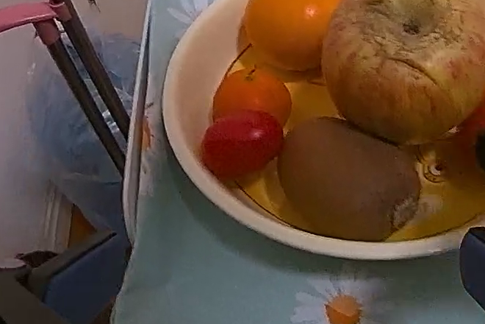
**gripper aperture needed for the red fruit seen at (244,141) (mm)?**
35 millimeters.

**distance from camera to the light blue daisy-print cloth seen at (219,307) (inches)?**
8.5 inches.

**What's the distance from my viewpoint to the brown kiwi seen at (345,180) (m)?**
0.207 meters.

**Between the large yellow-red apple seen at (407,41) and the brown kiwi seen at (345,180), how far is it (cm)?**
5.7 centimeters.

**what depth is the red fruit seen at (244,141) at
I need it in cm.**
22.3 centimeters.

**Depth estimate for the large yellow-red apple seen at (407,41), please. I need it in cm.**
19.9 centimeters.

